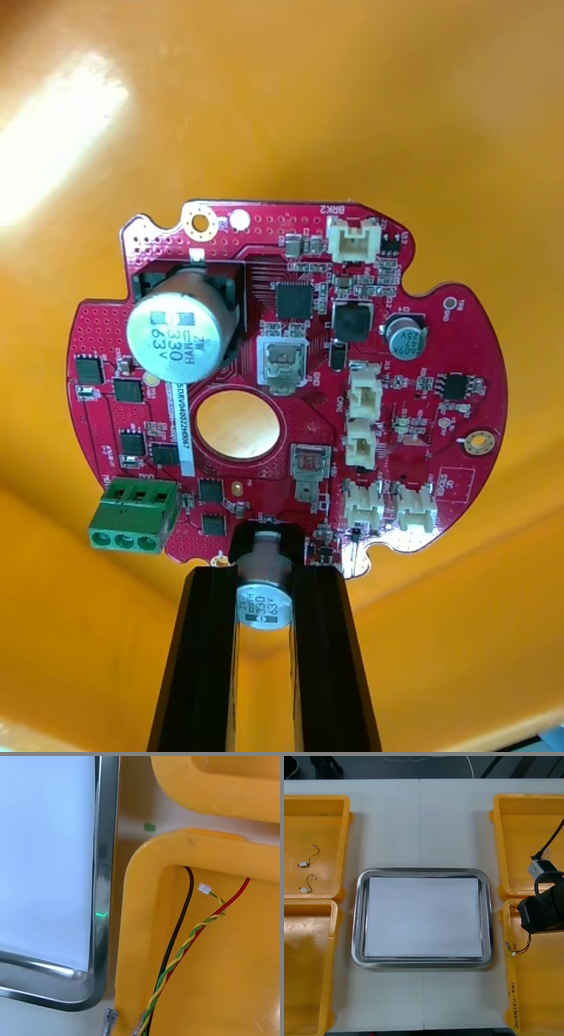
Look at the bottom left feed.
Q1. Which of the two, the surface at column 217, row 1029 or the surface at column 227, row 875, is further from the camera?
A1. The surface at column 217, row 1029.

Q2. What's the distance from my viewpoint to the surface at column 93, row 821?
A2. 19.5 cm.

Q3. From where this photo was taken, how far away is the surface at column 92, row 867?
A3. 20.7 cm.

